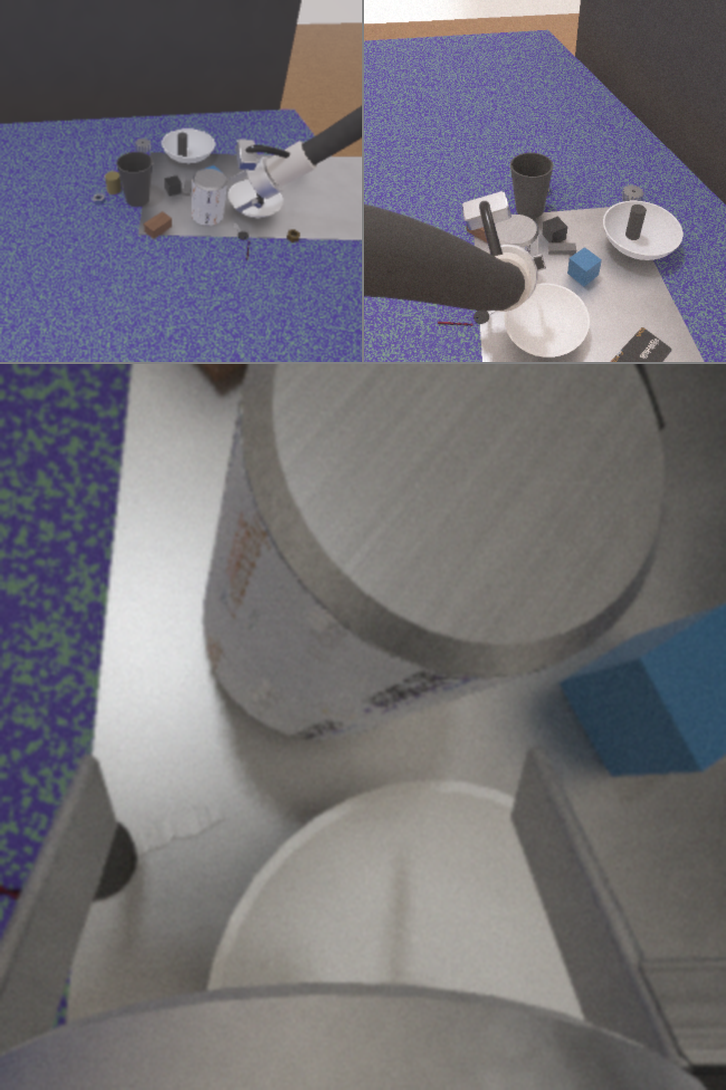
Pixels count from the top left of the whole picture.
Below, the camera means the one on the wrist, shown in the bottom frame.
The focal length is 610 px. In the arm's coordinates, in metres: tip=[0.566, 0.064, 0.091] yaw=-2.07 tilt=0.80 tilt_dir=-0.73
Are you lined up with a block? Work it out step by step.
Block: pixel (674, 695)
Where the gripper would land if lowered straight down: (254, 792)
Error right in the image ≈ 0.121 m
Error up in the image ≈ 0.027 m
Image right, in the arm's axes = (cos(yaw), sin(yaw)) = (cos(-2.07), sin(-2.07)) = (-0.479, -0.878)
Image up, in the arm's axes = (-sin(yaw), cos(yaw)) = (0.878, -0.479)
Move = error right · image right + error up · image up = 0.121 · (-0.479, -0.878) + 0.027 · (0.878, -0.479) = (-0.034, -0.119) m
Goal = tip + move = (0.566, 0.064) + (-0.034, -0.119) = (0.532, -0.055) m
Length of the move = √((-0.034)² + (-0.119)²) = 0.124 m
Lined up (within 0.02 m)? 0.124 ≥ 0.02, so no
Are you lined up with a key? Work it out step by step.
Key: pixel (148, 841)
Where the gripper would land if lowered straight down: (254, 792)
Error right in the image ≈ -0.032 m
Error up in the image ≈ -0.014 m
Image right, in the arm's axes = (cos(yaw), sin(yaw)) = (cos(-2.07), sin(-2.07)) = (-0.479, -0.878)
Image up, in the arm's axes = (-sin(yaw), cos(yaw)) = (0.878, -0.479)
Move = error right · image right + error up · image up = -0.032 · (-0.479, -0.878) + (-0.014) · (0.878, -0.479) = (0.003, 0.035) m
Goal = tip + move = (0.566, 0.064) + (0.003, 0.035) = (0.569, 0.099) m
Length of the move = √(0.003² + 0.035²) = 0.035 m
Lined up (within 0.02 m)? 0.035 ≥ 0.02, so no
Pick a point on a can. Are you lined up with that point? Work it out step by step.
Can: pixel (426, 490)
Where the gripper would land if lowered straight down: (254, 792)
Error right in the image ≈ 0.011 m
Error up in the image ≈ 0.043 m
Image right, in the arm's axes = (cos(yaw), sin(yaw)) = (cos(-2.07), sin(-2.07)) = (-0.479, -0.878)
Image up, in the arm's axes = (-sin(yaw), cos(yaw)) = (0.878, -0.479)
Move = error right · image right + error up · image up = 0.011 · (-0.479, -0.878) + 0.043 · (0.878, -0.479) = (0.032, -0.030) m
Goal = tip + move = (0.566, 0.064) + (0.032, -0.030) = (0.598, 0.034) m
Length of the move = √(0.032² + (-0.030)²) = 0.044 m
Lined up (within 0.02 m)? 0.044 ≥ 0.02, so no
